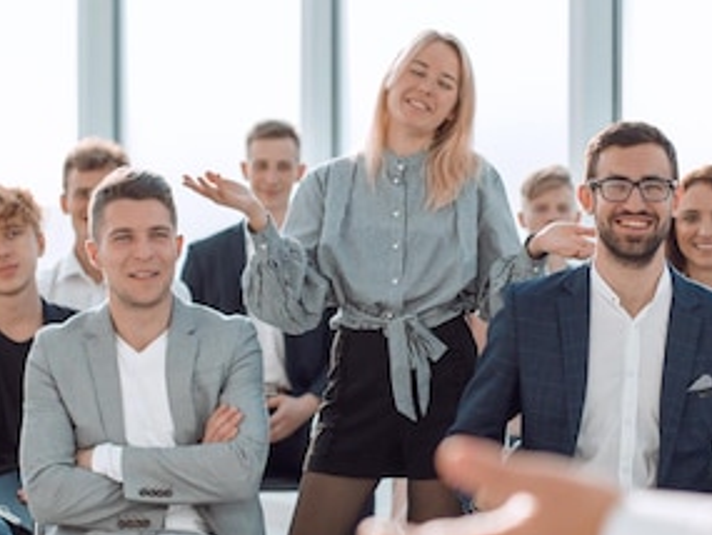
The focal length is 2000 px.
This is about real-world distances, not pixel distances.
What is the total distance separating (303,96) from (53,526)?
393 cm

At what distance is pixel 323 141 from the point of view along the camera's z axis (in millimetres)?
7536

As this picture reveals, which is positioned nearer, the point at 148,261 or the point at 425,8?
the point at 148,261

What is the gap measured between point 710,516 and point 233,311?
4.45m

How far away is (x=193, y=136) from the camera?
7998mm

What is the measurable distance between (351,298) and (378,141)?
1.15 feet

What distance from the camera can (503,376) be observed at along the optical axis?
367 centimetres

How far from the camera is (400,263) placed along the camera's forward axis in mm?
4212

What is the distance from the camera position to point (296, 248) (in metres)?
4.20

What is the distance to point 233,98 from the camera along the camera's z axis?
7845 mm

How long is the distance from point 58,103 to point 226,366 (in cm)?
463

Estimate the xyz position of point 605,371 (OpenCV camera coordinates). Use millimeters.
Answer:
(462, 192, 3692)

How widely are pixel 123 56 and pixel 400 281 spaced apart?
4329mm

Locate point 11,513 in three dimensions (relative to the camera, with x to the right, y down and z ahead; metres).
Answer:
(-0.68, 0.49, 4.01)

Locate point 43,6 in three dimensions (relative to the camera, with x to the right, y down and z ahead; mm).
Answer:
(-1269, -1063, 8234)

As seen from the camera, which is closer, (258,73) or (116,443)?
(116,443)

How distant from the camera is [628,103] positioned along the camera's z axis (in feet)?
21.9

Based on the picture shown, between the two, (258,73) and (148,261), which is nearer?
(148,261)

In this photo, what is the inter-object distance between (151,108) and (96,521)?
14.9 feet

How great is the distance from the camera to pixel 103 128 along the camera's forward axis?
27.2 ft

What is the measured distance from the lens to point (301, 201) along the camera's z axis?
14.2ft
